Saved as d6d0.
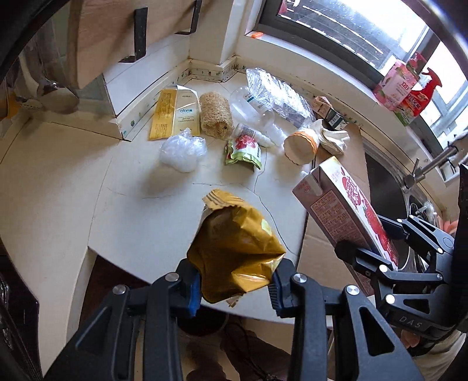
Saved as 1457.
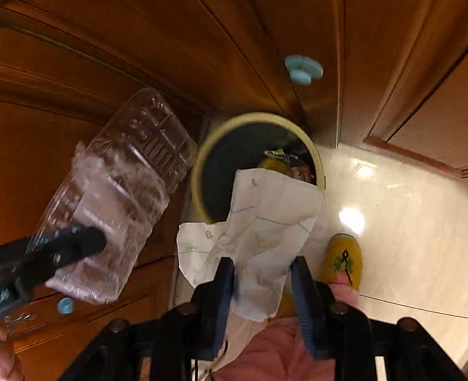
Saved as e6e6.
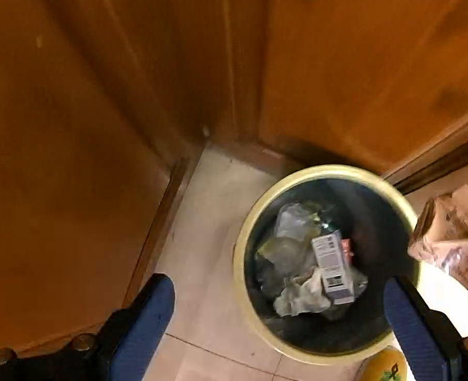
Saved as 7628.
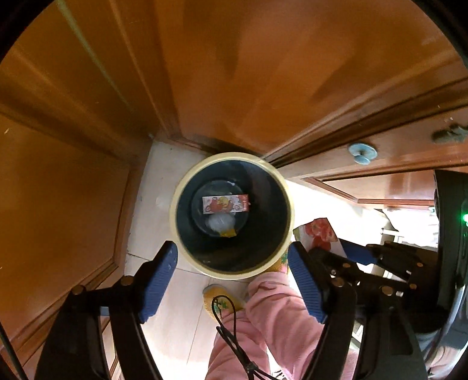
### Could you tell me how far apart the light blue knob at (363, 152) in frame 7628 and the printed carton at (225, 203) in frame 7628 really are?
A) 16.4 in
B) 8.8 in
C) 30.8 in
A

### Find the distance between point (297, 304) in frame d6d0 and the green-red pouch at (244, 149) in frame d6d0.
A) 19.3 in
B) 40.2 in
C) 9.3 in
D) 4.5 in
C

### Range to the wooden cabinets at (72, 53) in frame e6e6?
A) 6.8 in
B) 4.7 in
A

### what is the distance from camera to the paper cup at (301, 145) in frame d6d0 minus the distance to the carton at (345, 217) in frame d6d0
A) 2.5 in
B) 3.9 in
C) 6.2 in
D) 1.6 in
C

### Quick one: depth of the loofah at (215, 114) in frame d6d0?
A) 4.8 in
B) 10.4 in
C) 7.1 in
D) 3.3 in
B

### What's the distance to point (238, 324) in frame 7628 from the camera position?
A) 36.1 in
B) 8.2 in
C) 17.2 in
C

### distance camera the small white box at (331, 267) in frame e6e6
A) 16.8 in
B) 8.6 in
A

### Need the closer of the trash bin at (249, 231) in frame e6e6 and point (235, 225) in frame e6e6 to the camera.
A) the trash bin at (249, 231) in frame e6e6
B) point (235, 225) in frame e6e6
A

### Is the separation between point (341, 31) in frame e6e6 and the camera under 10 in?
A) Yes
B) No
A

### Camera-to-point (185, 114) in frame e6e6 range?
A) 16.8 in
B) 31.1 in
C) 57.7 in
A

